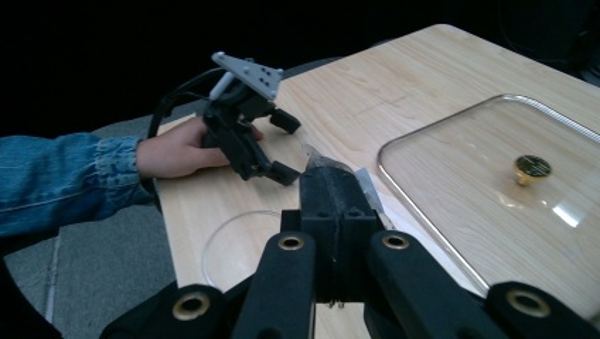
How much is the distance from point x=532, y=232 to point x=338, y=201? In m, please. 0.304 meters
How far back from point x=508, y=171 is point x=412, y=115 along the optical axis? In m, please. 0.087 meters
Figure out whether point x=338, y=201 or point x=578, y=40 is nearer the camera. point x=338, y=201
